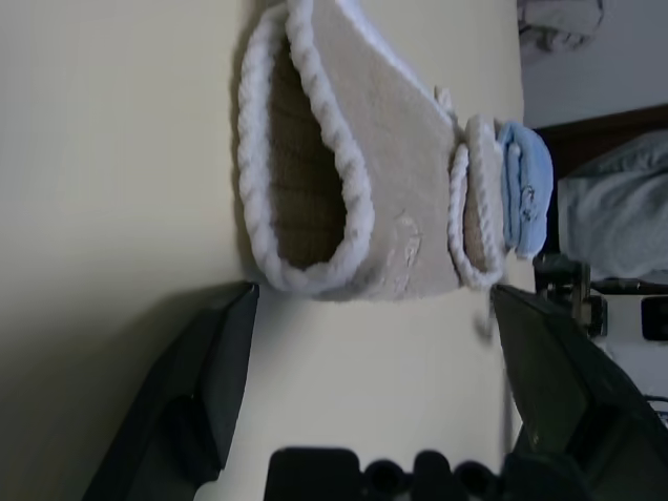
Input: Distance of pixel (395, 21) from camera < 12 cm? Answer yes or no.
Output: no
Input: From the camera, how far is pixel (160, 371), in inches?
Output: Roughly 3.1 in.
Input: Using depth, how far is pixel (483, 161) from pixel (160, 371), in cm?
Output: Around 25.8 cm.
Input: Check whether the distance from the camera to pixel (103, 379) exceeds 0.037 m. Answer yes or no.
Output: yes
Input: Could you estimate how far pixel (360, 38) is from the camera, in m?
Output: About 0.173 m.
